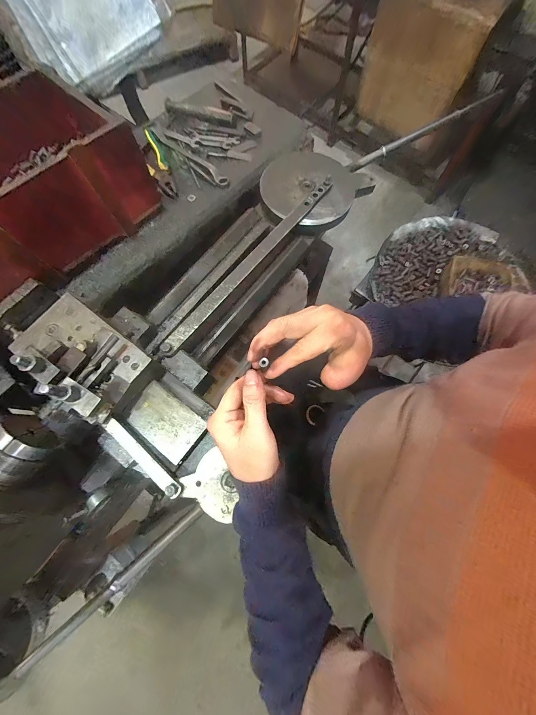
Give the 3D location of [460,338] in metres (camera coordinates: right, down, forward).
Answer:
(0.234, -0.023, 0.316)

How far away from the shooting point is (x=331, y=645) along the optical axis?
23.4cm

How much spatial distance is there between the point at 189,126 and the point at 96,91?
189 mm

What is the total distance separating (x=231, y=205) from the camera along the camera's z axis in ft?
1.86

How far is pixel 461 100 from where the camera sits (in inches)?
52.31

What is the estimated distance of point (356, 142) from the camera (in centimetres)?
178.6

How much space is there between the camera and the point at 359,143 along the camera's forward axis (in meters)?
1.77

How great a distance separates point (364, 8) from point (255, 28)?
0.62 meters

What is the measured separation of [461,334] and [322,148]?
2.32 meters

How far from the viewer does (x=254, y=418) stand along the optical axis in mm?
236

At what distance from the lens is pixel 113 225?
49.4cm

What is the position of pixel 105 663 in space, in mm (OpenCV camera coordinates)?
(-601, 1128, 959)

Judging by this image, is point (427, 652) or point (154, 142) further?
point (154, 142)

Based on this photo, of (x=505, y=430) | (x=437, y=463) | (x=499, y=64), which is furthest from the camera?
(x=499, y=64)

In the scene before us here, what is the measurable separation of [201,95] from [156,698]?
1982 millimetres

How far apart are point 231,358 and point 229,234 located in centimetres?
25.2

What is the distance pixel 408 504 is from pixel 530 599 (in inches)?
3.41

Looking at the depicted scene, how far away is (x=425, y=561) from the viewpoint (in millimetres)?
182

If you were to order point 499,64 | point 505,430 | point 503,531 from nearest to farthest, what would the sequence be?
1. point 503,531
2. point 505,430
3. point 499,64

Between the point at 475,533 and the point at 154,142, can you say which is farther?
the point at 154,142

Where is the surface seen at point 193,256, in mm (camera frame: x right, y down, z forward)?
(-163, -221, 567)

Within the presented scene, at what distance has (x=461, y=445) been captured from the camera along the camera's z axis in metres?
0.20

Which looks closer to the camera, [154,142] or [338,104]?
[154,142]
